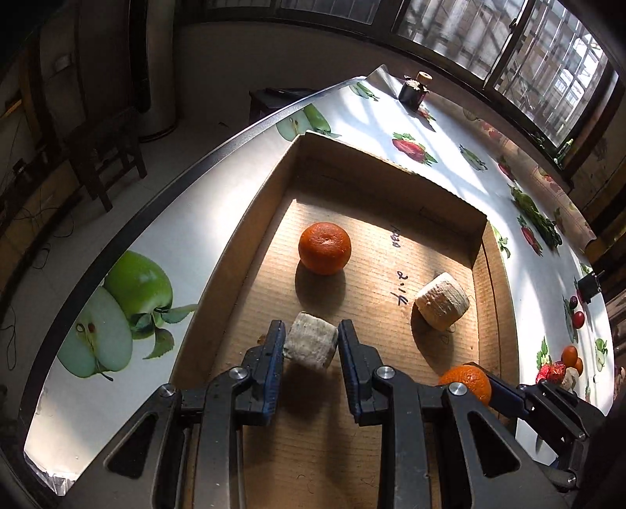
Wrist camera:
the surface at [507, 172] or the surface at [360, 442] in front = the surface at [360, 442]
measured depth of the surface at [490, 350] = 5.8 in
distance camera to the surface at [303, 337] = 4.4 in
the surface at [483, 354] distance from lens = 5.9 in
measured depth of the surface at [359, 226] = 7.3 in
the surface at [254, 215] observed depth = 5.3 in
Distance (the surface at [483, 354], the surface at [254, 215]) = 8.0 in
